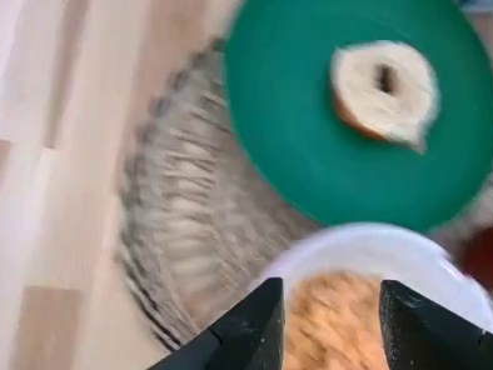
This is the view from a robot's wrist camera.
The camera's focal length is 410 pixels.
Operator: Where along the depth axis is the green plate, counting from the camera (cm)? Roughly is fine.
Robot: 35 cm
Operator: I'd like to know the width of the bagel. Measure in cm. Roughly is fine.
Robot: 10 cm
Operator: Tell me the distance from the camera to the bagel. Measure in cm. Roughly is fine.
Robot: 35 cm
